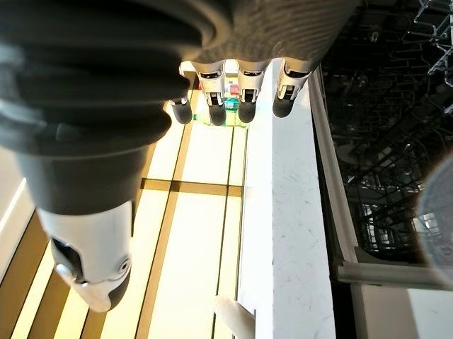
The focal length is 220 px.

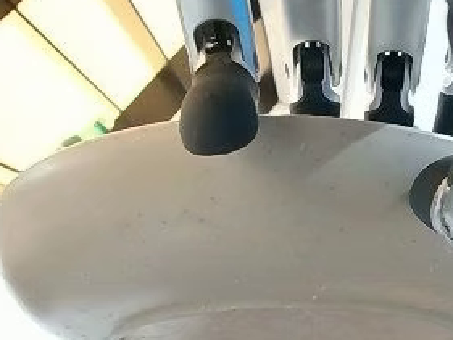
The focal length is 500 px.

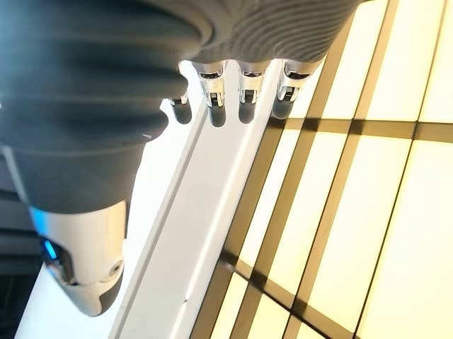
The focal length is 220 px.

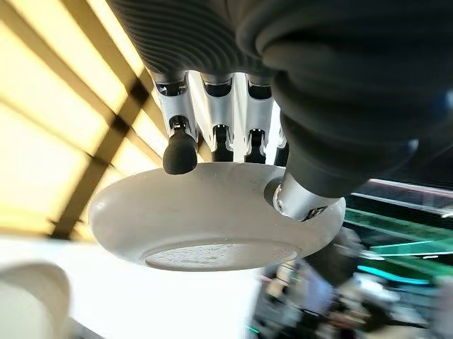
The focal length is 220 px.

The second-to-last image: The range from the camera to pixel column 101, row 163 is seventy-two millimetres.
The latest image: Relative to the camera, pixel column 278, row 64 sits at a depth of sixty-one millimetres.
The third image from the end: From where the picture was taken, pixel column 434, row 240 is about one hundred fourteen millimetres away.
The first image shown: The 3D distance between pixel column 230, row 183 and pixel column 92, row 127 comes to eight hundred twenty-two millimetres.
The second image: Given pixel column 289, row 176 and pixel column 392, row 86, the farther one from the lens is pixel column 392, row 86.
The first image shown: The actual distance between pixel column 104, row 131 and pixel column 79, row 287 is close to eighty-four millimetres.
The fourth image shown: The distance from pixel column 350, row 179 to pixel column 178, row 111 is ninety-five millimetres.
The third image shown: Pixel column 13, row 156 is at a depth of sixty-five millimetres.
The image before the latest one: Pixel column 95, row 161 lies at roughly seventy millimetres from the camera.
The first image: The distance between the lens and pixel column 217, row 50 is eighty-eight millimetres.
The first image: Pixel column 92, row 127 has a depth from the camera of sixty-one millimetres.
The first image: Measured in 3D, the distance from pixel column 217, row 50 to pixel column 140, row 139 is forty-nine millimetres.
